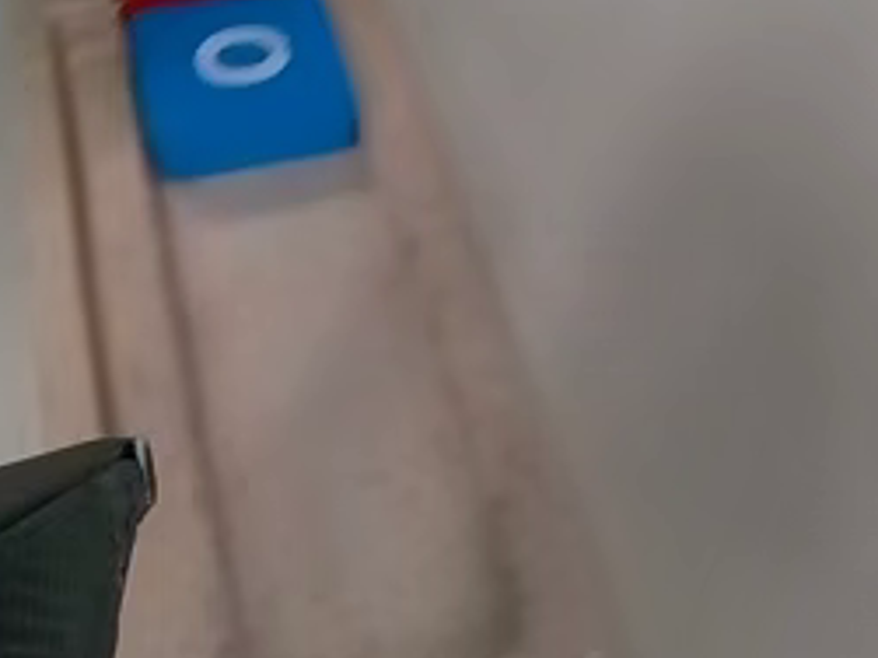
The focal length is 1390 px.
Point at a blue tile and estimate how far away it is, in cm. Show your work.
Location: (239, 75)
Edges: (139, 99), (342, 61)
Apparent span = sqrt((342 - 139)**2 + (99 - 61)**2) = 207 px
Physical span ~ 3.1 cm
Depth = focal length * physical span / apparent span = 1390 * 3.1 / 207 = 20.8 cm
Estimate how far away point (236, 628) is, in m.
0.177
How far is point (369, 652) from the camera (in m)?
0.176
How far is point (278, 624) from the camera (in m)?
0.178
